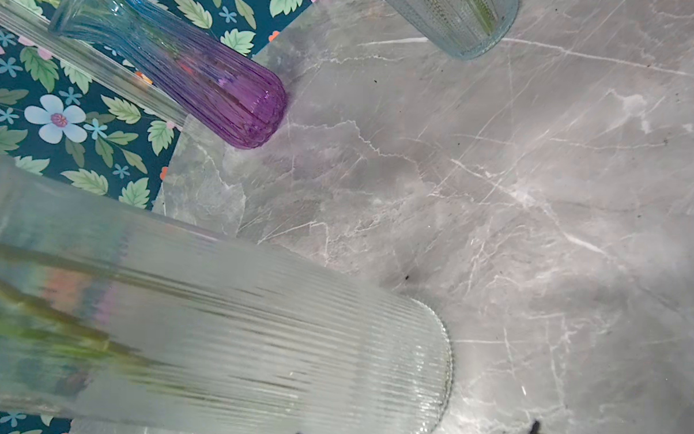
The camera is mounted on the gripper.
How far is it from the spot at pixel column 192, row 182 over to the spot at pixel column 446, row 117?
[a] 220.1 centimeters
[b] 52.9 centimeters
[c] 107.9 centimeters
b
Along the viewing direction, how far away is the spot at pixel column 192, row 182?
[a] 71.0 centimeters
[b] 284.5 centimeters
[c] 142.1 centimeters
a
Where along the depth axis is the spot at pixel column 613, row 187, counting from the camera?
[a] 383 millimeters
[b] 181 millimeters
b
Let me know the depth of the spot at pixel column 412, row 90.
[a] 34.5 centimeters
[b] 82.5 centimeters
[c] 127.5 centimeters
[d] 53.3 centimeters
a
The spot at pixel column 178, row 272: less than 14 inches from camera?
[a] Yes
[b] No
a
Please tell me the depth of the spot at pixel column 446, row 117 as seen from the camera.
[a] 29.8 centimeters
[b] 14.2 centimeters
a
